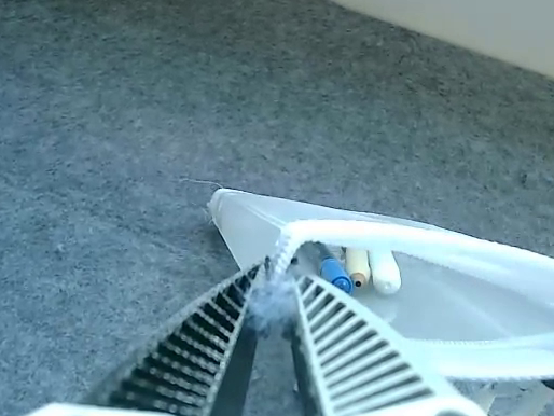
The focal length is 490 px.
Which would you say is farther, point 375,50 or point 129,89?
point 375,50

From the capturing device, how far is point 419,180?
357 mm

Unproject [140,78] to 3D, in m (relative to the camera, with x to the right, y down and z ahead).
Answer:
(-0.106, -0.101, 0.380)

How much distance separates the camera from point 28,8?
407 mm

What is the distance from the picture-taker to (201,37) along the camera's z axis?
1.345 feet

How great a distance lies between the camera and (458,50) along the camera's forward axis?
438 millimetres

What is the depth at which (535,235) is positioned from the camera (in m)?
0.344

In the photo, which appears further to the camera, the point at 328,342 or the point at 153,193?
the point at 153,193

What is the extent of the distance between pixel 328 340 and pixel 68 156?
0.288m

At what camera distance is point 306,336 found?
0.105 metres

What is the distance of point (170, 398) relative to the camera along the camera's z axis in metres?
0.088

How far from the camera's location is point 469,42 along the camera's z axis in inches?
17.22

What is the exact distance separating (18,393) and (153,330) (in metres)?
0.074

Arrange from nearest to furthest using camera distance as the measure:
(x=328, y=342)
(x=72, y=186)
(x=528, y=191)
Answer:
(x=328, y=342), (x=72, y=186), (x=528, y=191)

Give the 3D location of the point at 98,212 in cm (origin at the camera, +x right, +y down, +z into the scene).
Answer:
(-11.5, 0.3, 31.8)

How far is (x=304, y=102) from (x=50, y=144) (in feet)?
0.617

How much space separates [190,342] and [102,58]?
1.119 ft
